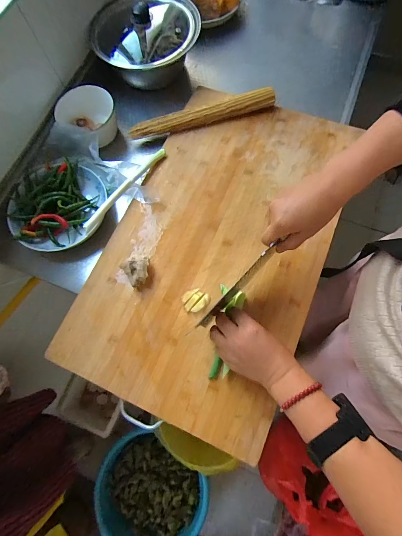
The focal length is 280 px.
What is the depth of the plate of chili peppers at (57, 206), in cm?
55.6
